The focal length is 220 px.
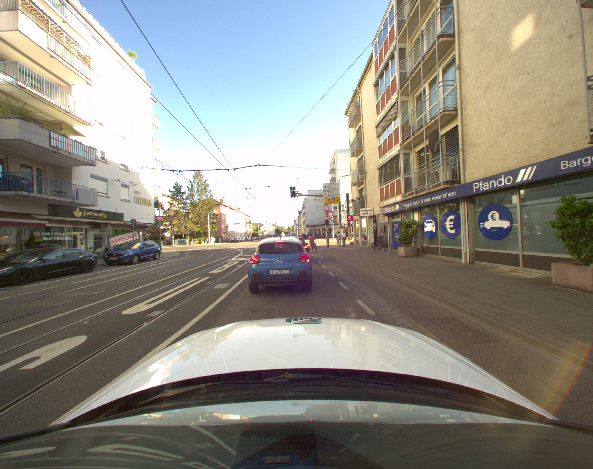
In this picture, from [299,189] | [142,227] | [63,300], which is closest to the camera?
[63,300]

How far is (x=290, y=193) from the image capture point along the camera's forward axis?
76.0 ft

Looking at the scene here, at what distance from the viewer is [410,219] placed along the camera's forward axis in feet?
37.5

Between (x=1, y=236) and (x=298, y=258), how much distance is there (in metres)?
17.3

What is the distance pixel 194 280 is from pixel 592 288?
10.2m

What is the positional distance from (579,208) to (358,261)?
24.2 feet

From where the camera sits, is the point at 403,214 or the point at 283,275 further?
the point at 403,214

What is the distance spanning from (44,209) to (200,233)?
48.0 meters

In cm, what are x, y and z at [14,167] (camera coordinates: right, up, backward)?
(-1671, 377, -1298)

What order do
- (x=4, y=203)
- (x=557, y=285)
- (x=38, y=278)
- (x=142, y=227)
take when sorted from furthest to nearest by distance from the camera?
(x=142, y=227)
(x=4, y=203)
(x=38, y=278)
(x=557, y=285)

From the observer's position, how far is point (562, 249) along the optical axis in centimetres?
458

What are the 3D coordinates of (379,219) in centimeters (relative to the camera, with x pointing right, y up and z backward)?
(592, 101, -1666)

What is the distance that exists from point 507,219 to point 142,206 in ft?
89.6

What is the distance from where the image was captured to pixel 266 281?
5.60 m

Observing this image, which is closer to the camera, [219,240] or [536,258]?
[536,258]

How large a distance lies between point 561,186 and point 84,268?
68.9 ft

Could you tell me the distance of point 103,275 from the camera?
34.3ft

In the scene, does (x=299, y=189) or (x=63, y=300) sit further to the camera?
(x=299, y=189)

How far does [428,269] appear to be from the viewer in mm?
7686

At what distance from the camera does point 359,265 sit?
10.3m

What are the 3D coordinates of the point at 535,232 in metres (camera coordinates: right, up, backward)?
(6.46, 0.02, -6.11)

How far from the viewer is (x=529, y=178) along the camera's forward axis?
5.60 metres

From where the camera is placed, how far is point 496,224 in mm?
7200
